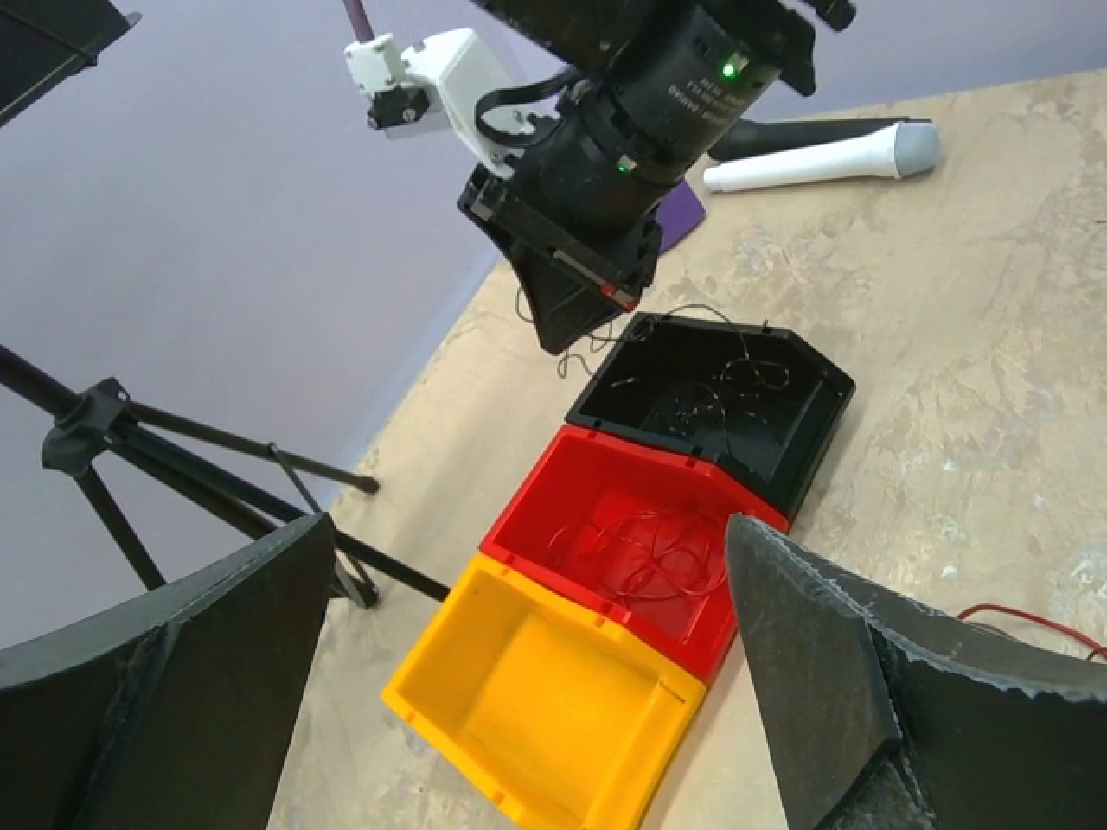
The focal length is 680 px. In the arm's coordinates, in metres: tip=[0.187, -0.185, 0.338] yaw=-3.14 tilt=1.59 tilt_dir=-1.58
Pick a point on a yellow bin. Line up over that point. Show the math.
Yellow bin: pixel (556, 709)
Where the gripper would land: below the picture
Error right in the picture ≈ -0.163 m
Error up in the picture ≈ 0.093 m
Picture right, in the arm's axes = (cos(yaw), sin(yaw)) = (cos(-3.14), sin(-3.14)) = (-1.000, -0.002)
Picture up, in the arm's axes = (-sin(yaw), cos(yaw)) = (0.002, -1.000)
Move = error right × picture right + error up × picture up = -0.163 × (-1.000, -0.002) + 0.093 × (0.002, -1.000) = (0.163, -0.093) m
Goal = tip + move = (0.187, -0.185) + (0.163, -0.093) = (0.350, -0.278) m
Length of the move = √(0.163² + (-0.093)²) = 0.188 m
Lined up before the move (within 0.02 m)? 0.188 ≥ 0.02, so no
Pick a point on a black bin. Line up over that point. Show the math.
Black bin: pixel (748, 398)
Where the gripper would land: below the picture
Error right in the picture ≈ 0.020 m
Error up in the picture ≈ 0.309 m
Picture right, in the arm's axes = (cos(yaw), sin(yaw)) = (cos(-3.14), sin(-3.14)) = (-1.000, -0.002)
Picture up, in the arm's axes = (-sin(yaw), cos(yaw)) = (0.002, -1.000)
Move = error right × picture right + error up × picture up = 0.020 × (-1.000, -0.002) + 0.309 × (0.002, -1.000) = (-0.019, -0.309) m
Goal = tip + move = (0.187, -0.185) + (-0.019, -0.309) = (0.168, -0.494) m
Length of the move = √((-0.019)² + (-0.309)²) = 0.310 m
Lined up before the move (within 0.02 m)? 0.310 ≥ 0.02, so no
